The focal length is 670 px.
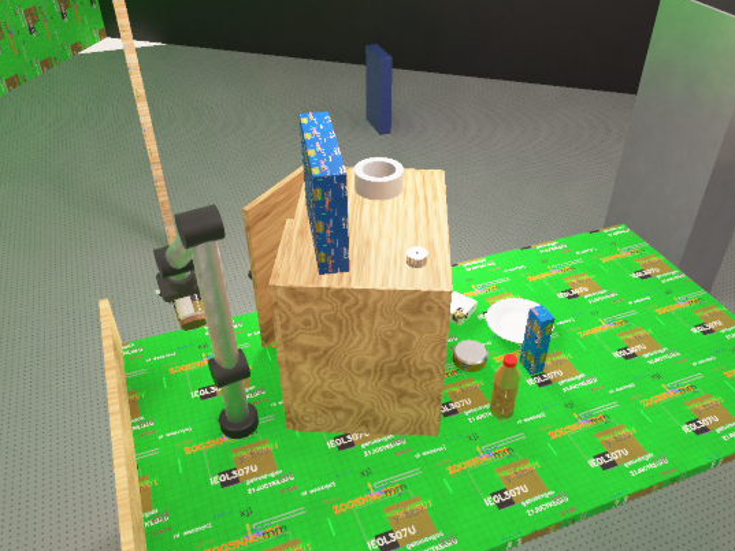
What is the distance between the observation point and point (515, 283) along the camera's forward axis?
6.205 ft

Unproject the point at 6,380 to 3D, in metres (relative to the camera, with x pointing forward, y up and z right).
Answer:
(2.521, -0.390, -1.337)

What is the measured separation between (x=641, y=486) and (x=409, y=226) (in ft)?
2.366

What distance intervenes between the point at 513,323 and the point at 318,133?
2.613ft

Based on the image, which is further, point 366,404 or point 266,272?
point 266,272

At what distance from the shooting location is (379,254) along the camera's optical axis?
130.4cm

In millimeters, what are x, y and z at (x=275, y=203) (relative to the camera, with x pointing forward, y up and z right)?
(1519, 165, -208)

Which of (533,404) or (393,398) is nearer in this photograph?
(393,398)

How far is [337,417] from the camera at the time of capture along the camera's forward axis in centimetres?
144.9

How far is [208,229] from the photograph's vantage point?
1.169 m

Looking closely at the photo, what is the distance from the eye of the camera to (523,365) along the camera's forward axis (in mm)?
1632

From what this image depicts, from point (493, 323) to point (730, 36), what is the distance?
137.5 cm

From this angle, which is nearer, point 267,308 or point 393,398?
point 393,398

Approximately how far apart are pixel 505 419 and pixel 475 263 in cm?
59.0

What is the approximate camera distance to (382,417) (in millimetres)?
1441

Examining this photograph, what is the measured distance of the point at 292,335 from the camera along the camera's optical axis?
1.305 metres

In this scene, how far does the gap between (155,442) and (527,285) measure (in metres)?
1.063

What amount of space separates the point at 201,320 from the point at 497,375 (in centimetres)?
71.8

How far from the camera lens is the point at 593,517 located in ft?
6.687

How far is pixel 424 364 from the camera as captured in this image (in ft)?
4.376

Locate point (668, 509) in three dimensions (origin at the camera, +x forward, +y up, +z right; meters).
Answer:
(2.056, -0.733, 0.943)
